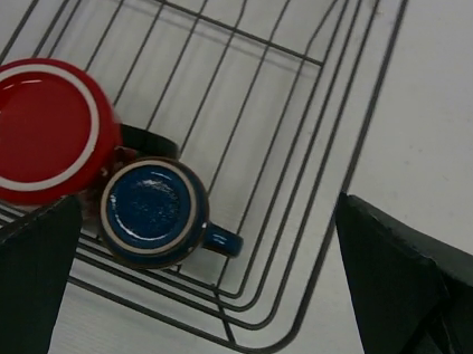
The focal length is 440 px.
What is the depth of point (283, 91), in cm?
36.3
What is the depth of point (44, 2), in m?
0.36
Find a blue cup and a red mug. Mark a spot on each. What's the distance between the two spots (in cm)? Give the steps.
Blue cup: at (155, 221), depth: about 22.6 cm
Red mug: at (38, 134), depth: about 22.4 cm
Offset across the image: about 7.5 cm
Depth offset = 22.6 - 22.4 = 0.2 cm
Total distance = sqrt(offset across the image^2 + depth offset^2) = sqrt(7.5^2 + 0.2^2) = 7.5 cm
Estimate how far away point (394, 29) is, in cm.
38.7
